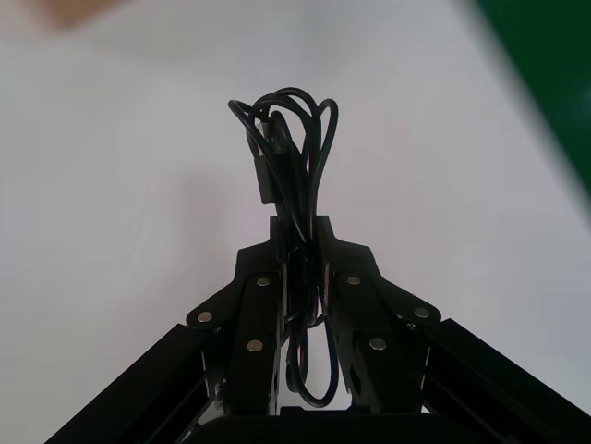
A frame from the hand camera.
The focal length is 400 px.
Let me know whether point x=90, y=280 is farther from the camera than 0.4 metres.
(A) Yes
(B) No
(B) No
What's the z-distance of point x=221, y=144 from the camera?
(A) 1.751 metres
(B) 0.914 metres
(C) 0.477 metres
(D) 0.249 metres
(D) 0.249 metres
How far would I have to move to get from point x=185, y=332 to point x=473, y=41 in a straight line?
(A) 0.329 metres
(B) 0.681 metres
(A) 0.329 metres
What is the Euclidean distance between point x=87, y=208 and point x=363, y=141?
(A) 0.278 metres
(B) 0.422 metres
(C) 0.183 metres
(C) 0.183 metres
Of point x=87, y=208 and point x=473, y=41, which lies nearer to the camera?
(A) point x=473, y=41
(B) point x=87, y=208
(B) point x=87, y=208
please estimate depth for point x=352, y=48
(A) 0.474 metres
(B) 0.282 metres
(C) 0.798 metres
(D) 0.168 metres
(B) 0.282 metres
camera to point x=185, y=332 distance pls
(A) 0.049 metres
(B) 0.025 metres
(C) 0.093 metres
(C) 0.093 metres
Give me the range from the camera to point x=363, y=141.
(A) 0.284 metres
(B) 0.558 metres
(A) 0.284 metres
